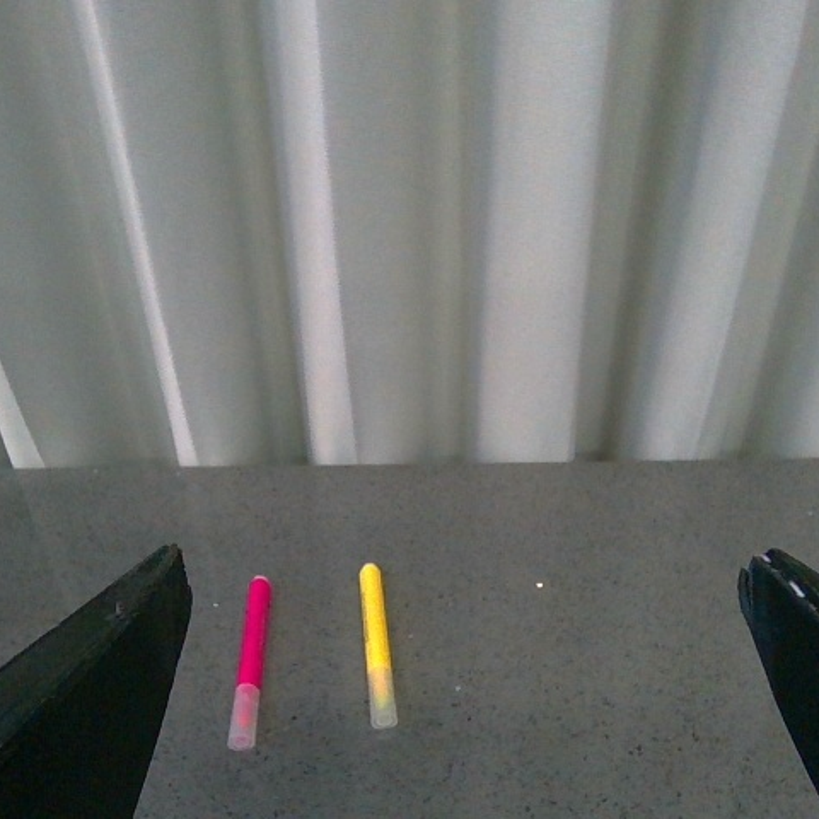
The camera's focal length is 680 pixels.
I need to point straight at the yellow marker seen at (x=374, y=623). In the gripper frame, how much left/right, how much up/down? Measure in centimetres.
left: 3, then down: 28
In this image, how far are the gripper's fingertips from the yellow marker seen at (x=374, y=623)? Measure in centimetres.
38
